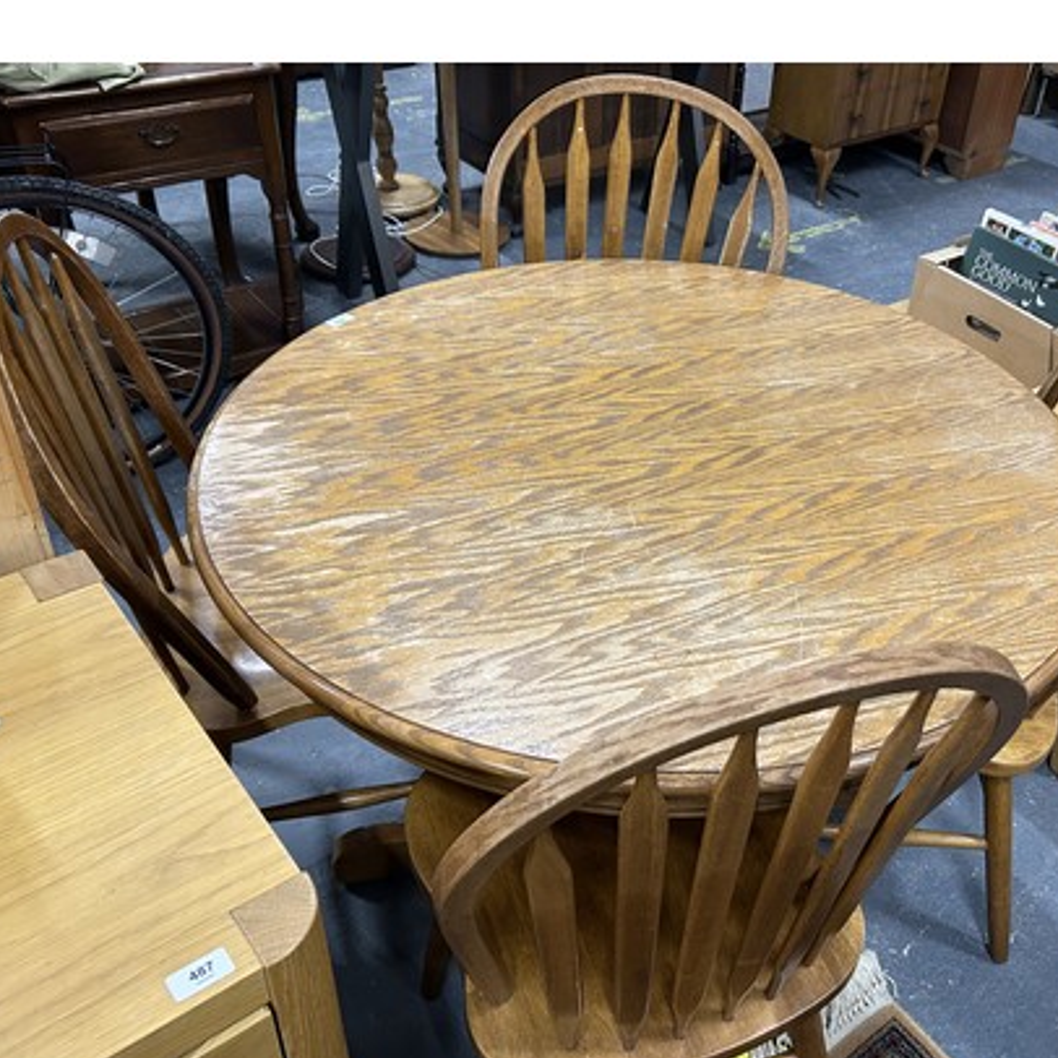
A straight line from the round wooden table seen at (629,504) to the spindle back chair seen at (710,887) would be 46 cm long.
Looking at the round wooden table seen at (629,504) and the spindle back chair seen at (710,887), what sits nearer the lens is the spindle back chair.
